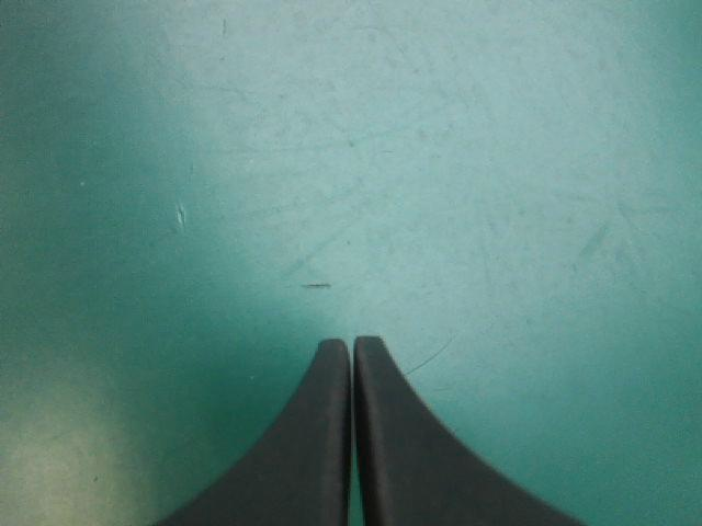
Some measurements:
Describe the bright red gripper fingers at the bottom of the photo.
The gripper fingers are dark grey or black rather than red, and they taper towards their tips.

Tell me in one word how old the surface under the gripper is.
Unknown

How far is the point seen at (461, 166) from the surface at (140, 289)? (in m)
The real-world distance between the point seen at (461, 166) and the surface at (140, 289) is approximately 0.117 m.

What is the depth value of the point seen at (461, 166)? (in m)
In this image, the depth of the point seen at (461, 166) is roughly 0.195 m.

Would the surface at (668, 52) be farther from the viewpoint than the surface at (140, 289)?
Yes

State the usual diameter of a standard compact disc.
About 12 centimetres

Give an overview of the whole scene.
A plain teal-green surface with scuffs, scratches and small marks fills the view. Two dark, tapered gripper fingers reach in from the bottom edge, close together, and no loose objects are clearly visible on the surface.

